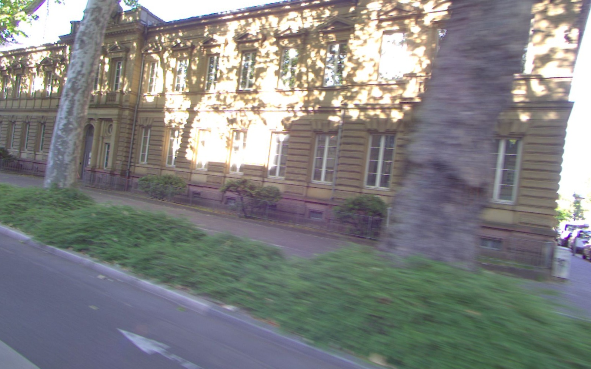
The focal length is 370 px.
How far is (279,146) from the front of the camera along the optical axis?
20412 mm

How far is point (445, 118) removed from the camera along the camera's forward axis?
4.39m

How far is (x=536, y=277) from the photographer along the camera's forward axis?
10.1m

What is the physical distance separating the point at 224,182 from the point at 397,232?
15.9m

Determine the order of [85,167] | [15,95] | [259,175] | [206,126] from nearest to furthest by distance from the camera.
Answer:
1. [259,175]
2. [206,126]
3. [85,167]
4. [15,95]

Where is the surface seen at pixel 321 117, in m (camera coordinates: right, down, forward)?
(1.18, -2.98, 17.13)

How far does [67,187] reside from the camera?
30.2 feet

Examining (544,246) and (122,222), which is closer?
(122,222)

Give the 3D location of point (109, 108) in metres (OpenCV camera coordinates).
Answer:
(-12.13, -4.78, 23.27)

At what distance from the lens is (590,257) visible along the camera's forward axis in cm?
2132

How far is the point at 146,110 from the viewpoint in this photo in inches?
893

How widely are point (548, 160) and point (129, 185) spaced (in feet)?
71.3

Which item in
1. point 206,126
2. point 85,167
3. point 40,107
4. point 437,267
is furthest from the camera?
point 40,107

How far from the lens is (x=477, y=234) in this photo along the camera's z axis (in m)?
4.61

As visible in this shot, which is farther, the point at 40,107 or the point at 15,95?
the point at 15,95

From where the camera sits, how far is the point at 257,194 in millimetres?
15949

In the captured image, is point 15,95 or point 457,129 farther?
point 15,95

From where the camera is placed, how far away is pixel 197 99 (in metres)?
20.9

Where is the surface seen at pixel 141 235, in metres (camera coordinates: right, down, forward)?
(-2.64, 0.85, 6.12)

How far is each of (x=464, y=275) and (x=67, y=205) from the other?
868 cm

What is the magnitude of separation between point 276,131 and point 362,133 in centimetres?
471

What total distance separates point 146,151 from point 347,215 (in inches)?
610

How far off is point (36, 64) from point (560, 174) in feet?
118
